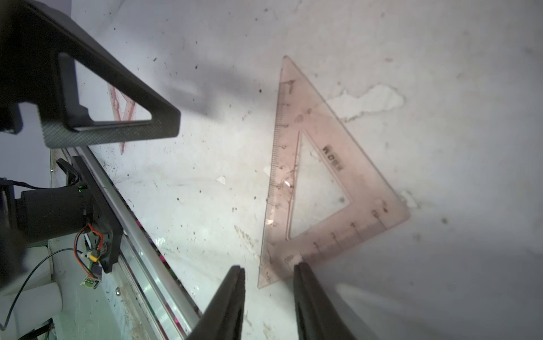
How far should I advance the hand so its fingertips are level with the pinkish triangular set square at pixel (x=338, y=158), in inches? 0.6 in
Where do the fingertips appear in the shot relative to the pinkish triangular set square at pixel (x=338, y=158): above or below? below
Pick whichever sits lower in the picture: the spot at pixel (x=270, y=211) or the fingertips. the fingertips
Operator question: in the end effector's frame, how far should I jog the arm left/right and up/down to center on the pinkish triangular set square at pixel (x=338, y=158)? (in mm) 31 mm right and 52 mm up
